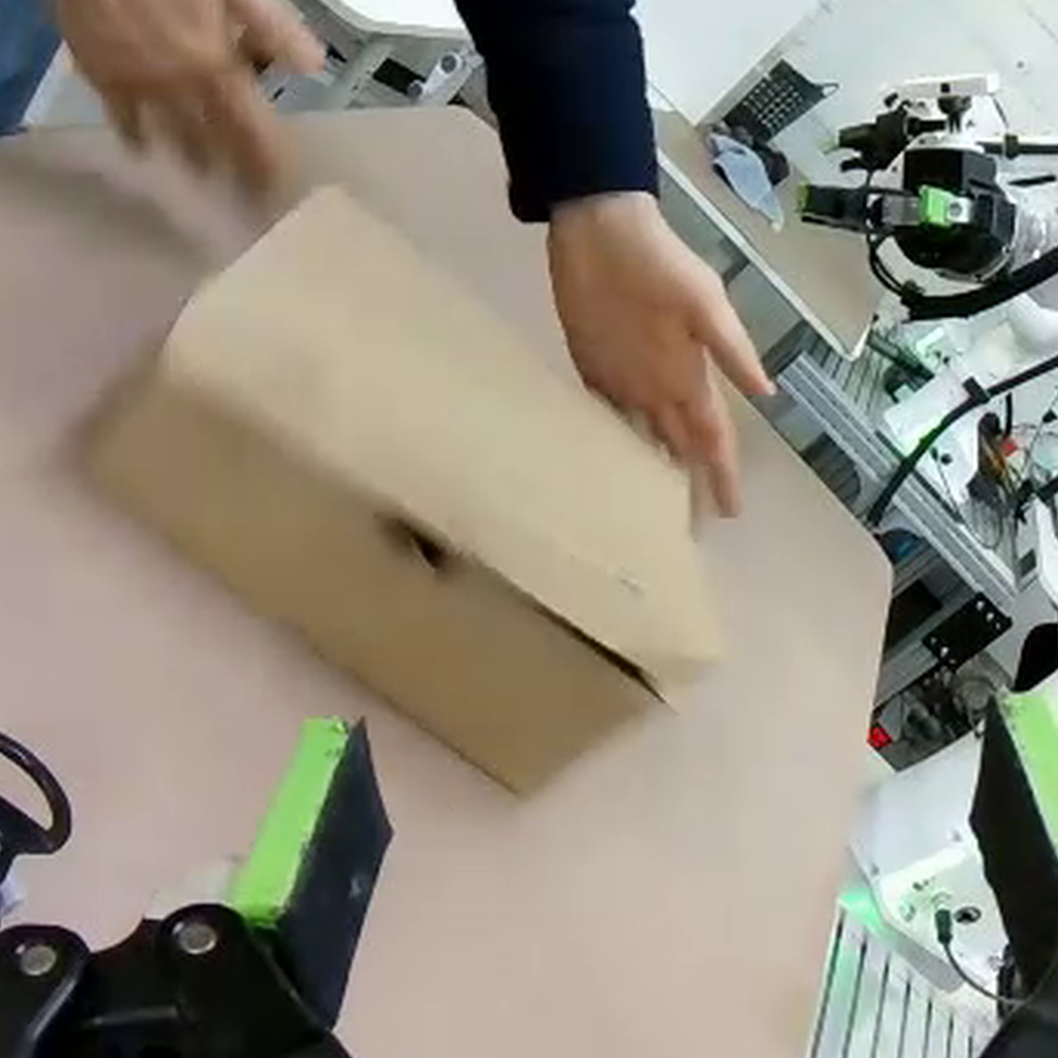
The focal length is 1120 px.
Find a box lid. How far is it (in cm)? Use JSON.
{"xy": [331, 337], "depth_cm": 45.4}
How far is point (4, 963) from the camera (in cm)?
8.7
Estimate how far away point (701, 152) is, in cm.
203.9
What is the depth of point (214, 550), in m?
0.42
